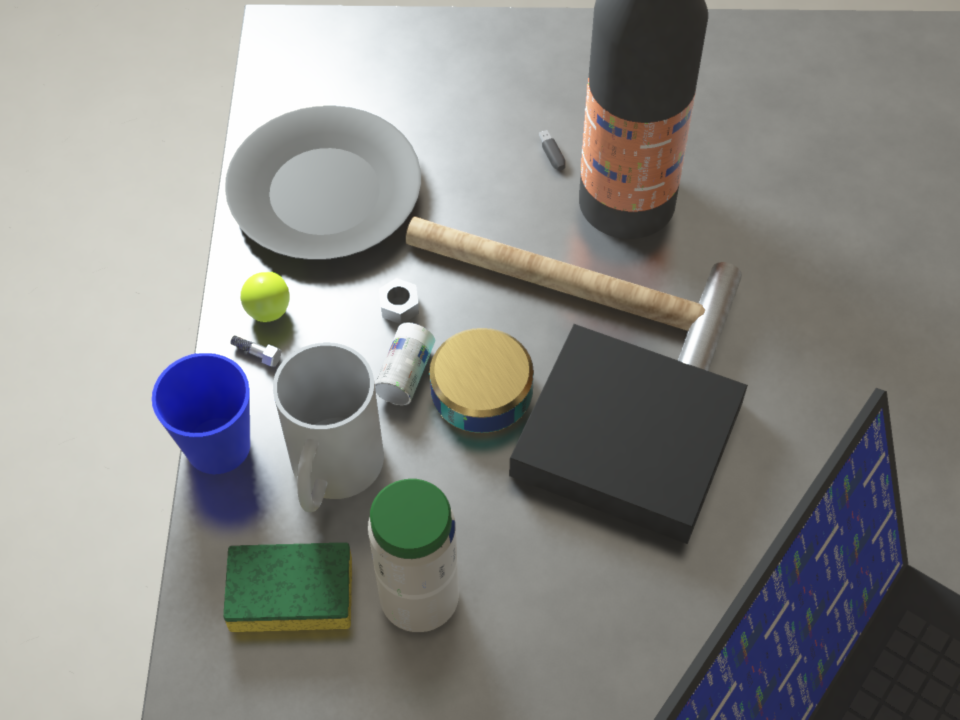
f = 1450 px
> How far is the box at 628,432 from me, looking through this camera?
3.8 ft.
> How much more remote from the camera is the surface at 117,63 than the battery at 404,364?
4.0 ft.
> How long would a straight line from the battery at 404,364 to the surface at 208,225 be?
3.6 ft.
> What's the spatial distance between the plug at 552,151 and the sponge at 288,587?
1.6 ft.
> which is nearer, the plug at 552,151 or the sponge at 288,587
The sponge.
